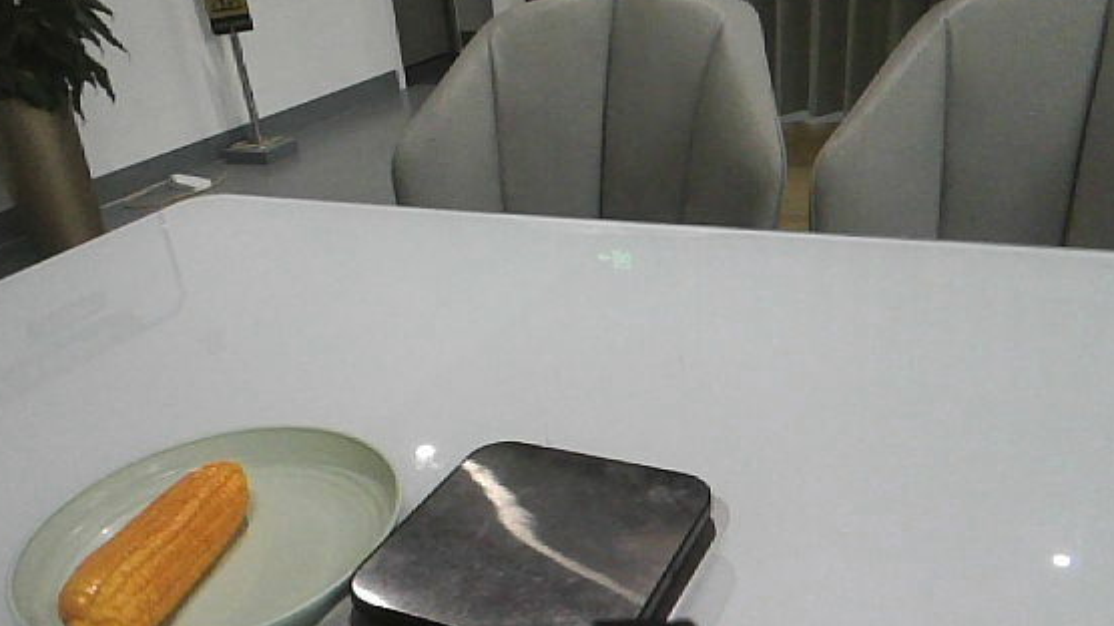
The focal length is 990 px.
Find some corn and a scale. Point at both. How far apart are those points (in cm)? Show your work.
Corn: at (127, 586), depth ≈ 46.0 cm
Scale: at (536, 540), depth ≈ 46.0 cm
Difference in the image plane ≈ 19.1 cm
Depth difference = 46.0 − 46.0 = 0.0 cm
Total distance = √(difference in the image plane² + depth difference²) = √(19.1² + 0.0²) = 19.1 cm
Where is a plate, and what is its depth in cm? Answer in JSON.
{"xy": [328, 492], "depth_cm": 57.0}
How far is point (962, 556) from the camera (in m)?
0.480
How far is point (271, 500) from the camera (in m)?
0.571
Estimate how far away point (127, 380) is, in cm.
75.5
